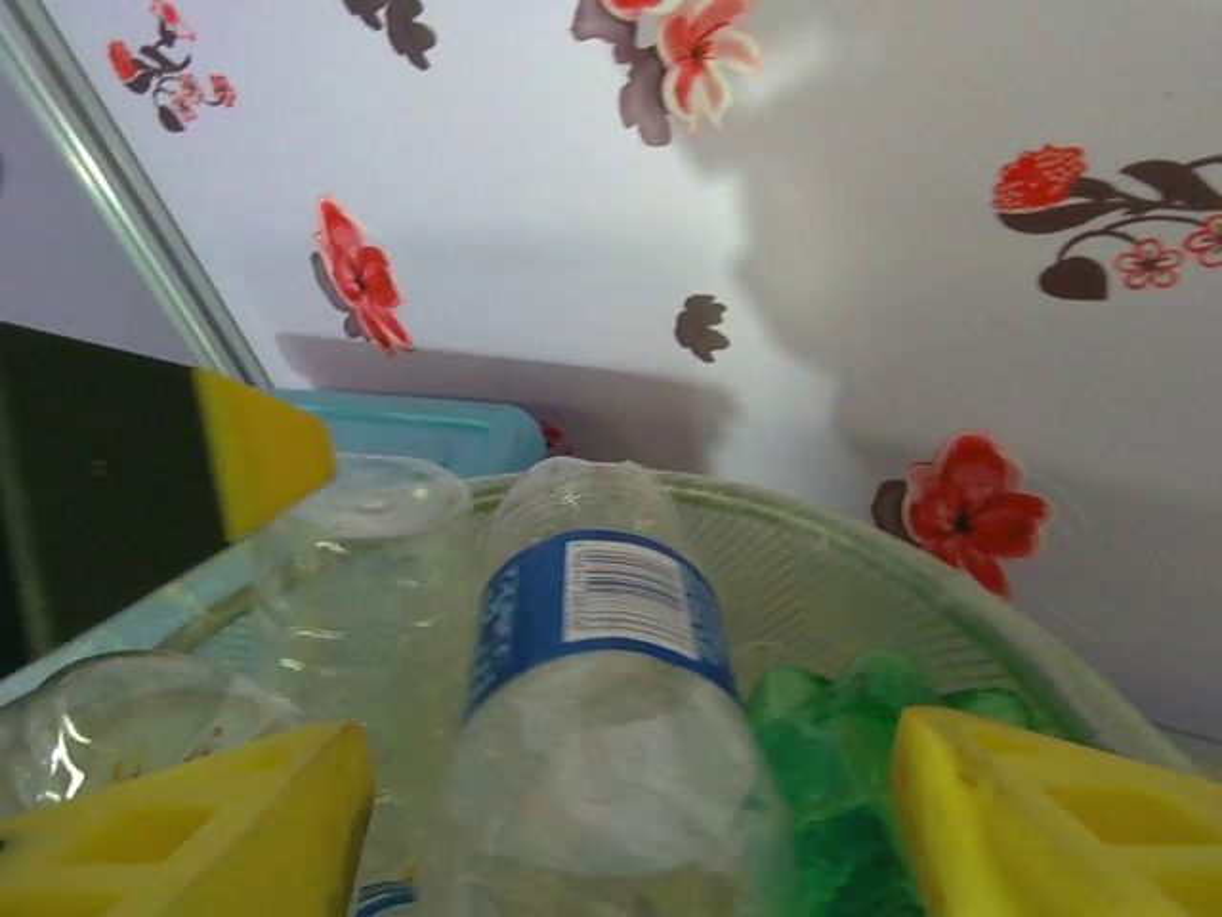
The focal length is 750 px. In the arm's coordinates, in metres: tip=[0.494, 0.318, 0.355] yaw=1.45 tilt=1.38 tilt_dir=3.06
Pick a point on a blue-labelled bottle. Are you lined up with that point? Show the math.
Blue-labelled bottle: pixel (602, 631)
Going straight down, the gripper lands at: (656, 820)
Gap right in the picture ≈ -0.008 m
Gap up in the picture ≈ 0.033 m
Picture right, in the arm's axes = (cos(yaw), sin(yaw)) = (cos(1.45), sin(1.45)) = (0.121, 0.993)
Picture up, in the arm's axes = (-sin(yaw), cos(yaw)) = (-0.993, 0.121)
Move = gap right × picture right + gap up × picture up = -0.008 × (0.121, 0.993) + 0.033 × (-0.993, 0.121) = (-0.034, -0.004) m
Target = tip + move = (0.494, 0.318) + (-0.034, -0.004) = (0.460, 0.314) m
Distance to move = √((-0.034)² + (-0.004)²) = 0.034 m
Lined up (within 0.02 m)? 0.034 ≥ 0.02, so no
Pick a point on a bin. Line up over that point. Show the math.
Bin: pixel (860, 564)
Going straight down, the gripper lands at: (656, 820)
Gap right in the picture ≈ 0.047 m
Gap up in the picture ≈ 0.079 m
Picture right, in the arm's axes = (cos(yaw), sin(yaw)) = (cos(1.45), sin(1.45)) = (0.121, 0.993)
Picture up, in the arm's axes = (-sin(yaw), cos(yaw)) = (-0.993, 0.121)
Move = gap right × picture right + gap up × picture up = 0.047 × (0.121, 0.993) + 0.079 × (-0.993, 0.121) = (-0.073, 0.056) m
Target = tip + move = (0.494, 0.318) + (-0.073, 0.056) = (0.421, 0.374) m
Distance to move = √((-0.073)² + 0.056²) = 0.092 m
Lined up already (within 0.02 m)? 0.092 ≥ 0.02, so no
